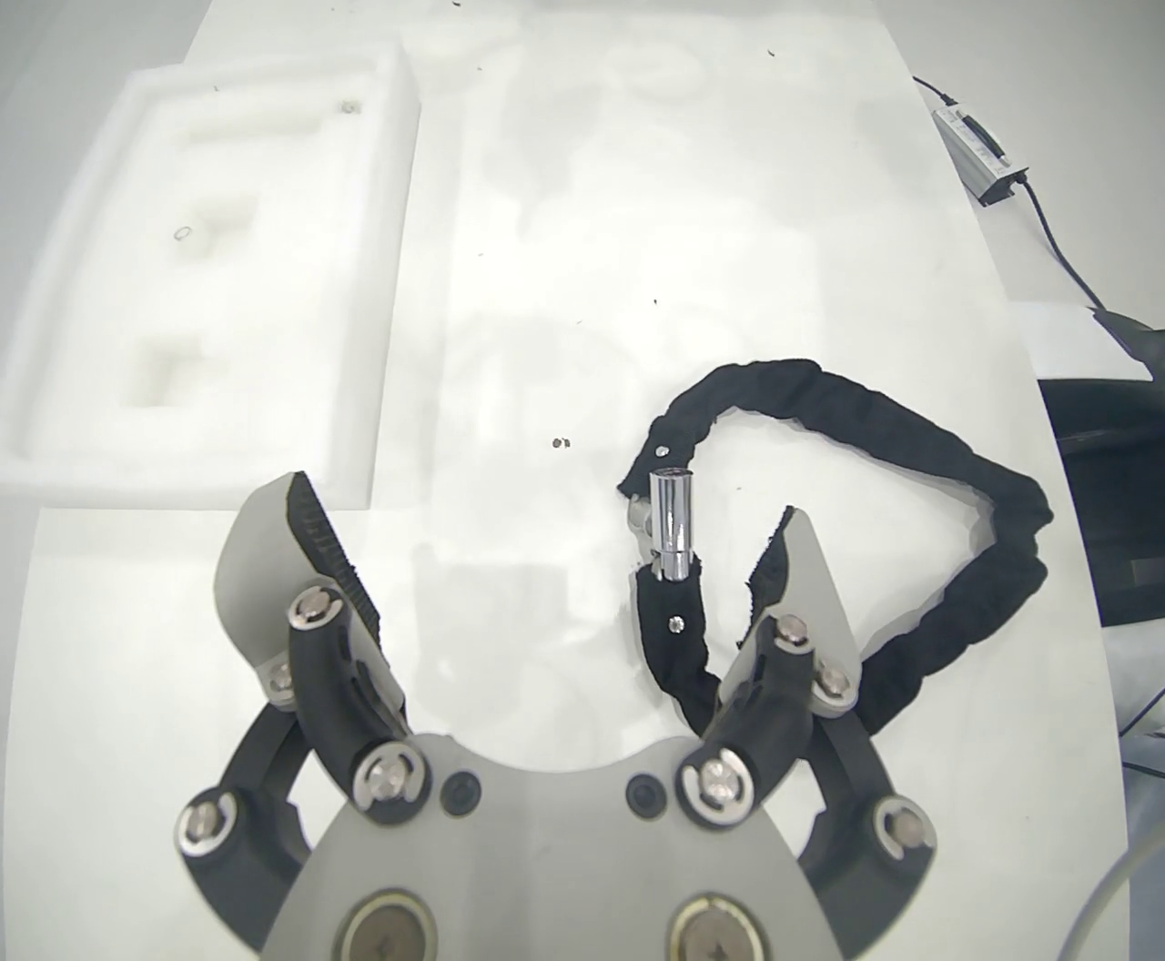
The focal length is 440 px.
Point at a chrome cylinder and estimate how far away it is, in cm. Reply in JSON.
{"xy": [669, 481], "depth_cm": 19.2}
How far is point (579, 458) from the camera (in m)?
0.234
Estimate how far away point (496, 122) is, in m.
0.295
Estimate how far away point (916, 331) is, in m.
0.252
